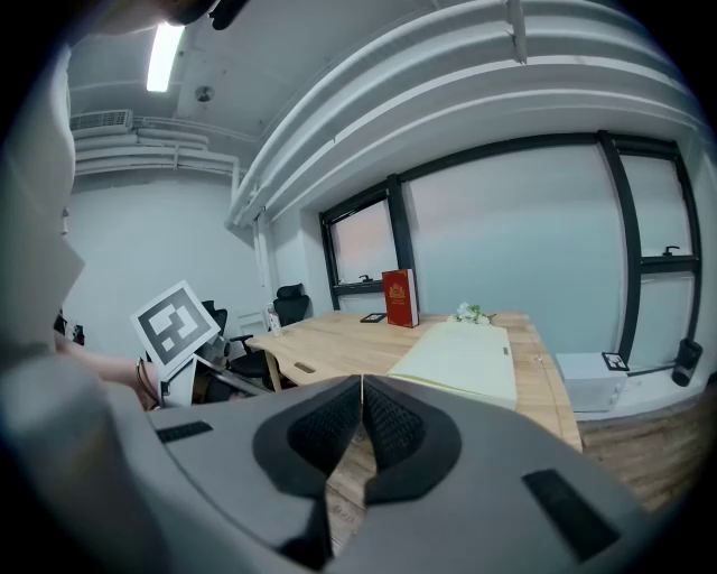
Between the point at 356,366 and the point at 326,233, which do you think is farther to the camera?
the point at 326,233

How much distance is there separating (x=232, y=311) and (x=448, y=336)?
237.3 centimetres

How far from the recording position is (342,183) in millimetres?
1238

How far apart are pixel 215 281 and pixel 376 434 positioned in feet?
8.056

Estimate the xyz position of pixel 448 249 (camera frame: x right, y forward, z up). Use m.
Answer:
(0.637, 1.141, 0.308)

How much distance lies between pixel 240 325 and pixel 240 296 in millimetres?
382

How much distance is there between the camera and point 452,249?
1.128m

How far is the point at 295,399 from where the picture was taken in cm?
7.1

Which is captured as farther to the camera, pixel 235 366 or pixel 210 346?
pixel 235 366

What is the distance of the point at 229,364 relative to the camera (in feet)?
4.124

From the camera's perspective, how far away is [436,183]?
1.093 m

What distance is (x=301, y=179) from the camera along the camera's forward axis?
4.519ft

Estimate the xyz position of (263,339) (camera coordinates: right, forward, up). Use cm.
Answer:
(-58.2, 90.8, -28.4)

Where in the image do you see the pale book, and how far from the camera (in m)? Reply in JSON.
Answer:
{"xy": [465, 357], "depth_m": 0.326}

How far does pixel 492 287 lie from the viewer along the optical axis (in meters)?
0.994

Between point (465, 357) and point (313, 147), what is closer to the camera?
point (465, 357)

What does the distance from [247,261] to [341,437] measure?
2537 millimetres

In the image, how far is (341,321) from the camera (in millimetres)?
1091
